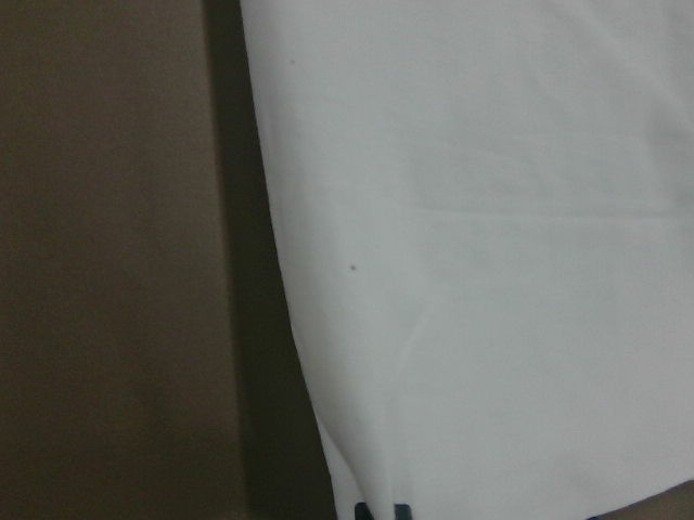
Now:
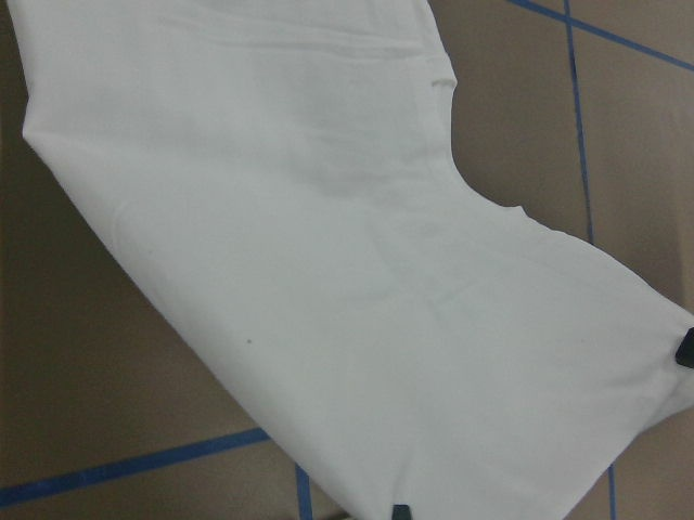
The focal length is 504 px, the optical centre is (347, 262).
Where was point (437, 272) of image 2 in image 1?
out of view
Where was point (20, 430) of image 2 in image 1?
out of view
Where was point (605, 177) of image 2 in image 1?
out of view
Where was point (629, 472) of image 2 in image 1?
out of view
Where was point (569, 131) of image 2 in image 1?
out of view
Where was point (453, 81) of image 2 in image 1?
out of view
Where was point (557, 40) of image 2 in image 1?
out of view
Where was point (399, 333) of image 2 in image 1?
out of view
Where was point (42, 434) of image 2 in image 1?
out of view
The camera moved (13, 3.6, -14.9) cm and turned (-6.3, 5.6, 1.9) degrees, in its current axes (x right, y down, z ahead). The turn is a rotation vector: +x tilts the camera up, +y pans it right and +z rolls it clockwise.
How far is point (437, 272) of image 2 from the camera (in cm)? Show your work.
In image 1: out of view, so can't triangulate
Estimated depth ≈ 41.9 cm
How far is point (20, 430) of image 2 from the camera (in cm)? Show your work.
In image 1: out of view, so can't triangulate
Estimated depth ≈ 29.1 cm
